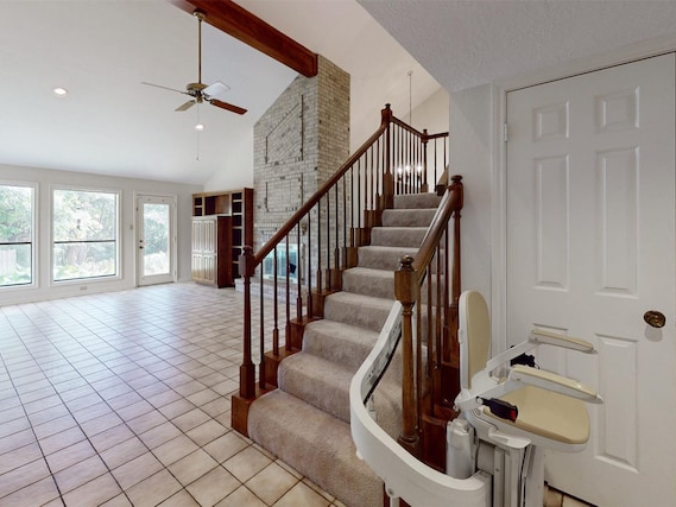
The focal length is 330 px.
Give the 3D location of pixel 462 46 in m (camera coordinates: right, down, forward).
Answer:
(0.59, -0.99, 1.59)

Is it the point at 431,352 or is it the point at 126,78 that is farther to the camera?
the point at 126,78

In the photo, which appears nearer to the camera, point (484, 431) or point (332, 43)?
point (484, 431)

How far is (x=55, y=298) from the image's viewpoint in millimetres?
6182

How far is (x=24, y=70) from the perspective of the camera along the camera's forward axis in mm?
4129

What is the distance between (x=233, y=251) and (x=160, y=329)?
11.4 ft

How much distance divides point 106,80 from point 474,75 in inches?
206

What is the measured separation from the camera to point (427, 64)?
177 cm

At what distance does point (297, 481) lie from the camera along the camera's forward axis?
1761 mm

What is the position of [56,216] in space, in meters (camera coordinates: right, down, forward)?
(-5.59, -0.73, 6.25)

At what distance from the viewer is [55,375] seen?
2914 mm

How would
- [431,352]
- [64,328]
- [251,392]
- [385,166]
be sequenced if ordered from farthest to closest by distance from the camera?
[64,328] > [385,166] > [251,392] > [431,352]

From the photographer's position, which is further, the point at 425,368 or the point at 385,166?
the point at 385,166

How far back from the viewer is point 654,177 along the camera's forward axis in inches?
60.2

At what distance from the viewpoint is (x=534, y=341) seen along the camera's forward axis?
4.53ft

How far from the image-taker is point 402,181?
4.56 m

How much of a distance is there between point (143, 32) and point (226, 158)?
340 centimetres

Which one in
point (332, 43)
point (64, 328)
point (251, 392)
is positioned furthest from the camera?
point (332, 43)

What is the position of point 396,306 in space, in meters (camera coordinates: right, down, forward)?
(0.23, 0.21, 1.32)

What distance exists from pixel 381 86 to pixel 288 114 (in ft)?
6.91

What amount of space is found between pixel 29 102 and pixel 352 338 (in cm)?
587

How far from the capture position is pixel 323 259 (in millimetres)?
5818

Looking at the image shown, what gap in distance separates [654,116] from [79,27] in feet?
18.5
